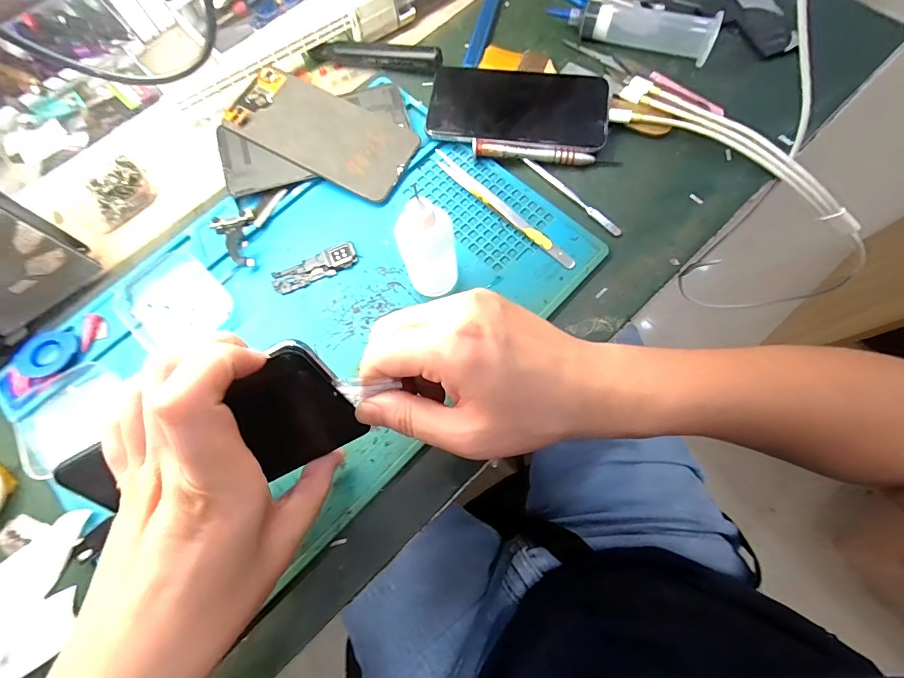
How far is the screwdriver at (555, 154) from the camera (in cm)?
30.7
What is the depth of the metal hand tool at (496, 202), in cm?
29.9
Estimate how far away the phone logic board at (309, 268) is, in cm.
29.2
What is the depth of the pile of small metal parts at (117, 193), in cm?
32.2
